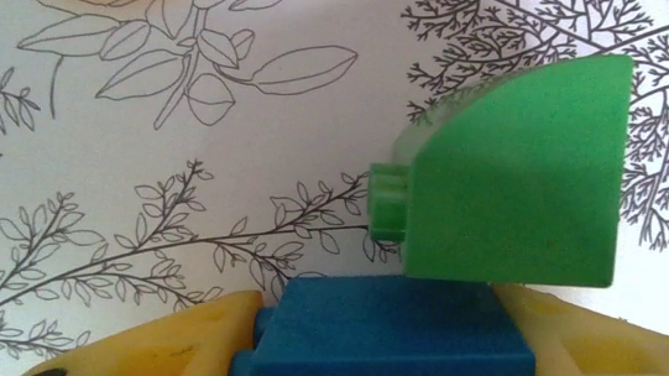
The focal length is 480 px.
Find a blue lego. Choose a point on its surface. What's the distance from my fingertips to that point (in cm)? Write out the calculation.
Where the fingertips would meet: at (378, 311), depth ≈ 9.4 cm
Blue lego: at (387, 354), depth ≈ 6.6 cm
Ahead = object depth − fingertip depth = 6.6 − 9.4 = -2.8 cm
Right of the fingertips ≈ 0.1 cm
Down from the fingertips ≈ -0.4 cm
Total distance = √(ahead² + right² + down²) = √((-2.8)² + 0.1² + (-0.4)²) = 2.8 cm
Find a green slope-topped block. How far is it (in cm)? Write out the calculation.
Pixel: (497, 191)
Edge pixels: (490, 281), (504, 79)
Size in pixels = √((504 − 490)² + (281 − 79)²) = 202 px
Real size ≈ 2.7 cm
Distance from the camera = focal length × real size ÷ size in pixels = 480 × 2.7 ÷ 202 = 6.4 cm
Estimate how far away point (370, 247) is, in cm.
9.5
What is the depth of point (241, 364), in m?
0.07
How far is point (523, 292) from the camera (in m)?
0.09
